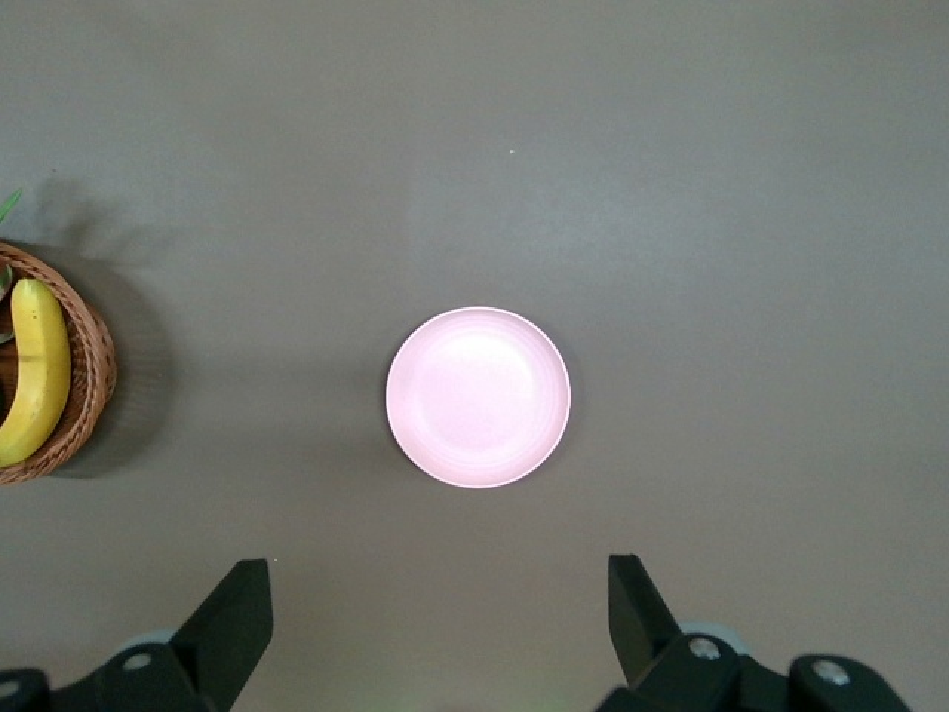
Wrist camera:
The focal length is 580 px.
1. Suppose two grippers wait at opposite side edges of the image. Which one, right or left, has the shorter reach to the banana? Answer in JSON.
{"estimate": "left"}
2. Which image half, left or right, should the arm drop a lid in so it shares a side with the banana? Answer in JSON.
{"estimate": "left"}
